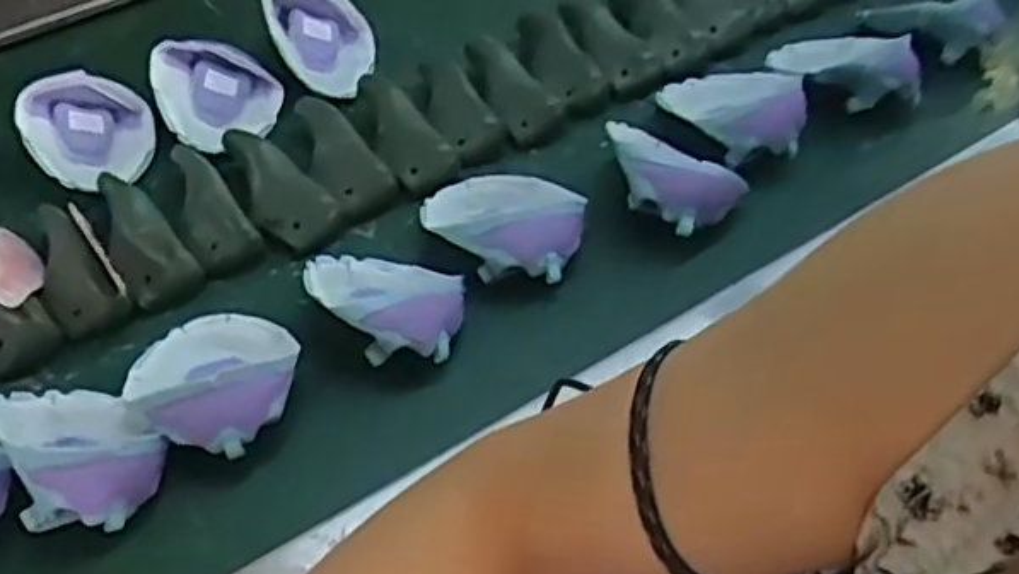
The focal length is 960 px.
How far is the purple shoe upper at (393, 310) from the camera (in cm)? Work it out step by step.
Edges: (303, 283), (464, 311)
True size ≈ 14.5 cm
Apparent size = √((464 − 303)² + (311 − 283)²) = 163 px
Depth = focal length × true size ÷ apparent size = 960 × 14.5 ÷ 163 = 85.4 cm
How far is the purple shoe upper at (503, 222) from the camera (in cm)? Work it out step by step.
Edges: (420, 223), (584, 225)
True size ≈ 15.7 cm
Apparent size = √((584 − 420)² + (225 − 223)²) = 164 px
Depth = focal length × true size ÷ apparent size = 960 × 15.7 ÷ 164 = 91.9 cm
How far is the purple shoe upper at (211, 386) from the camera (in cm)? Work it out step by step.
Edges: (278, 325), (168, 439)
True size ≈ 13.1 cm
Apparent size = √((278 − 168)² + (439 − 325)²) = 158 px
Depth = focal length × true size ÷ apparent size = 960 × 13.1 ÷ 158 = 79.6 cm
